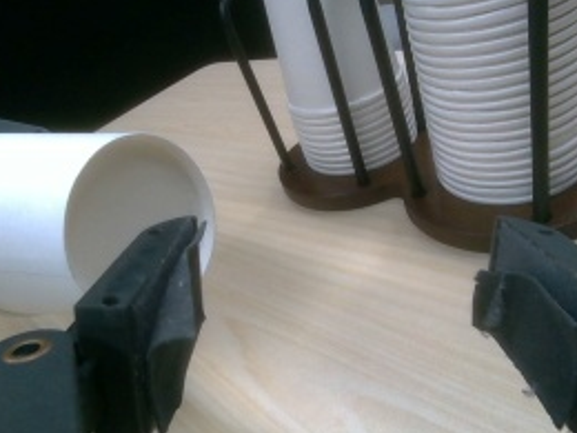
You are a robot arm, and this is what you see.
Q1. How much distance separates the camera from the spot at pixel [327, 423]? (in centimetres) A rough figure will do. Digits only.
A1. 18

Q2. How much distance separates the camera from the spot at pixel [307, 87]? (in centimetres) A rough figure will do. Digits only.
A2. 27

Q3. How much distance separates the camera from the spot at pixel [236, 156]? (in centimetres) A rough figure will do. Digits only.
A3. 40

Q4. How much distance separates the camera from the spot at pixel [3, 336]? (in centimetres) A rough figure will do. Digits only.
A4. 30

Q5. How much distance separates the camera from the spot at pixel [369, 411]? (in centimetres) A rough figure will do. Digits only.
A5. 18

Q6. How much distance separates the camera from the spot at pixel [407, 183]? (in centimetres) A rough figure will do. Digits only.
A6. 27

